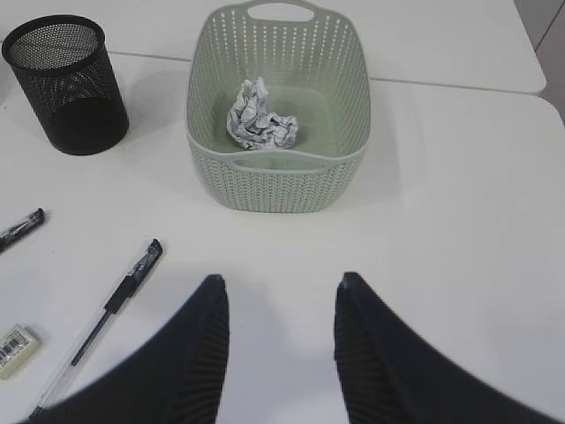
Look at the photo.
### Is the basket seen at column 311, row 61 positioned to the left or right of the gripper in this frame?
right

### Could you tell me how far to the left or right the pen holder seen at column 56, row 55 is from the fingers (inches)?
left by 8.2

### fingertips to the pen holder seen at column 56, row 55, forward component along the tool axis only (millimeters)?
345

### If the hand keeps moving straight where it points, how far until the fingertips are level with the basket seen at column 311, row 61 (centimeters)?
40.1

